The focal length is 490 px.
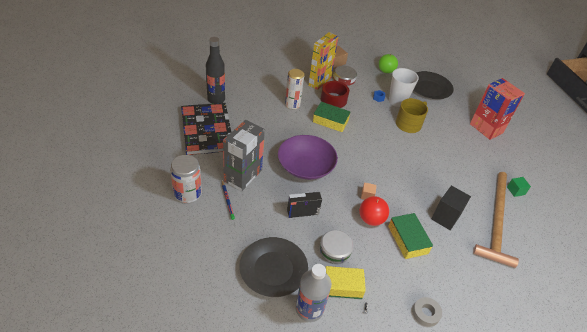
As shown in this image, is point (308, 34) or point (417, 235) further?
point (308, 34)

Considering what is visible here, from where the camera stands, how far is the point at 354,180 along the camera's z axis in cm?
145.1

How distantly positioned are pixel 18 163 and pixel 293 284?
0.857m

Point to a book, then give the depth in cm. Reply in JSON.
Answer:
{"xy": [205, 127], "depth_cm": 152.7}

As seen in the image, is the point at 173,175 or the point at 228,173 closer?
the point at 173,175

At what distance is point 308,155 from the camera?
1.499 m

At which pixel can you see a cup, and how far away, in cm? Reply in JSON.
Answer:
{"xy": [400, 88], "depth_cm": 164.1}

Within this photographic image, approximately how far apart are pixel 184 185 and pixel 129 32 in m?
0.896

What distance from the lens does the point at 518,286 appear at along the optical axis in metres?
1.249

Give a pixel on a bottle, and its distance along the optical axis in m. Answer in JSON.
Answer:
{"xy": [313, 294], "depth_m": 1.045}

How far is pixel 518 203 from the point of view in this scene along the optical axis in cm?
144.9

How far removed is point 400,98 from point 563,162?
0.564m

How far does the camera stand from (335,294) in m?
1.171

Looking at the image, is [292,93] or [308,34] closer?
[292,93]

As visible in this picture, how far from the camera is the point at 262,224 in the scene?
4.305 ft

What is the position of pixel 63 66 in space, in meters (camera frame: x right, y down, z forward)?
(-0.804, -0.349, 1.701)

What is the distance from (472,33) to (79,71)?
1590 millimetres

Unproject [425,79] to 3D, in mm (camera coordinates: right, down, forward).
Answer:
(495, -323, 1828)

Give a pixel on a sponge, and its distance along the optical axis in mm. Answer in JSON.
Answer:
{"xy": [331, 116], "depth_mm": 1581}

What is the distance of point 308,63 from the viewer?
6.037ft

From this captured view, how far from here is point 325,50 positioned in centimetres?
162.9
